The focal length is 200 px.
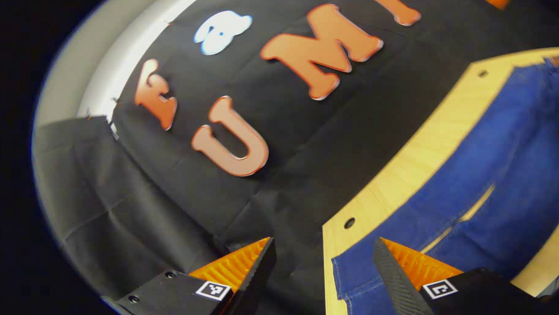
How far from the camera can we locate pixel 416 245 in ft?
1.035

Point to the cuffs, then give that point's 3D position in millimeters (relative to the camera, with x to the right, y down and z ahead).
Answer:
(360,300), at (161, 382, 308)

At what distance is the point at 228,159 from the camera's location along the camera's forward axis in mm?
829

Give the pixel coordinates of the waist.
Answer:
(549, 71)

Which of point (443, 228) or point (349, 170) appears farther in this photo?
point (349, 170)

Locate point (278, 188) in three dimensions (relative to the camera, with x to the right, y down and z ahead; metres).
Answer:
(-0.008, 0.155, 0.841)

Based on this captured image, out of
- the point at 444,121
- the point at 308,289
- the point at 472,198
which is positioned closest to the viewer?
the point at 472,198

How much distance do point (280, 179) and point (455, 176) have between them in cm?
65.2

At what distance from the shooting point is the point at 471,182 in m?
0.279

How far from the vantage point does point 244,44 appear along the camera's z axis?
695 mm

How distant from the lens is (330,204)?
823 millimetres

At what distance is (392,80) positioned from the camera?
0.631m

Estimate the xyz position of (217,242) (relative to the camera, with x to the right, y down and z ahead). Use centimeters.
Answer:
(-31.6, 44.9, 82.9)

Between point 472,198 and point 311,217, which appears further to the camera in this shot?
point 311,217

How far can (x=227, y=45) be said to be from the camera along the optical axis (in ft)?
2.328

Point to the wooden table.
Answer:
(414, 172)

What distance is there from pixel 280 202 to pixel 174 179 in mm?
539

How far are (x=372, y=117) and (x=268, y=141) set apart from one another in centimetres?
43.3

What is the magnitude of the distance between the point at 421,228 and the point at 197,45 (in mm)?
1155

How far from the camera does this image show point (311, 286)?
2.470ft
